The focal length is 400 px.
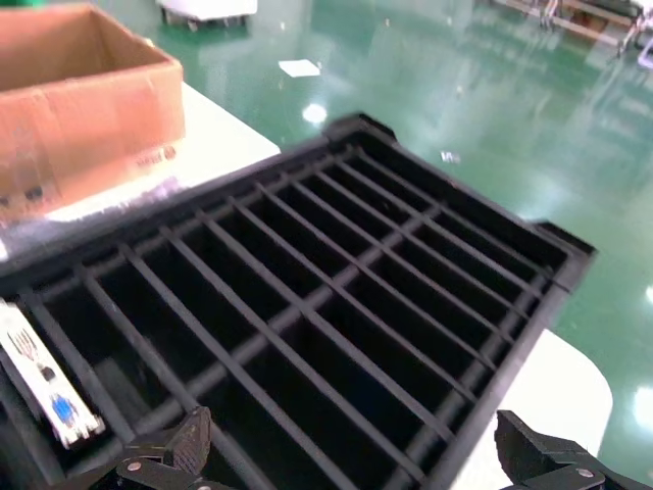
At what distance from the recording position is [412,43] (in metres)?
3.754

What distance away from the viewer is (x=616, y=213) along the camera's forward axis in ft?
7.410

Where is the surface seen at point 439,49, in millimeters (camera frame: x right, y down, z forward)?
(1050, -1882, 3771)

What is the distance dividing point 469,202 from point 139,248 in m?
0.359

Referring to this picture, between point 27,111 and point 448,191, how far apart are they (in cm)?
48.7

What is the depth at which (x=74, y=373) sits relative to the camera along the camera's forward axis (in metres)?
0.270

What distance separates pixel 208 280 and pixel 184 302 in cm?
6.2

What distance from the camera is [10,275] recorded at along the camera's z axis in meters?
0.291

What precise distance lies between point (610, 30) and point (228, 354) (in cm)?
598.5

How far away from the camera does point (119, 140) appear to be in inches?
21.26

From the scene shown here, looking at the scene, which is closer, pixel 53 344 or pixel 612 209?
pixel 53 344

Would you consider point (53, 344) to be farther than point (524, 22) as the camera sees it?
No

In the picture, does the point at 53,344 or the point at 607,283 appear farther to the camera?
the point at 607,283

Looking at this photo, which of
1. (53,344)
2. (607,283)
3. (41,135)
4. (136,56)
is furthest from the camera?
(607,283)

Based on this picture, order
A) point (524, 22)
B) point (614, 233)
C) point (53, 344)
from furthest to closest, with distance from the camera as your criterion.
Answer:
1. point (524, 22)
2. point (614, 233)
3. point (53, 344)

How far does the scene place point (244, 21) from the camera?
3295mm

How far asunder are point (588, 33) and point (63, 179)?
19.526ft

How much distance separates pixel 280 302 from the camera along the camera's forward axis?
1.157ft

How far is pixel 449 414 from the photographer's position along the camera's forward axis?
30.0 cm

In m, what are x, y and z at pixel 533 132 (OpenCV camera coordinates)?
(1.454, -0.822, 2.823)

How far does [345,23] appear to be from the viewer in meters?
3.776

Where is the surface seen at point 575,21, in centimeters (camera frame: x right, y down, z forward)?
(298.7, -272.7, 477.2)

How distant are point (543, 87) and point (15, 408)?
4.204 metres
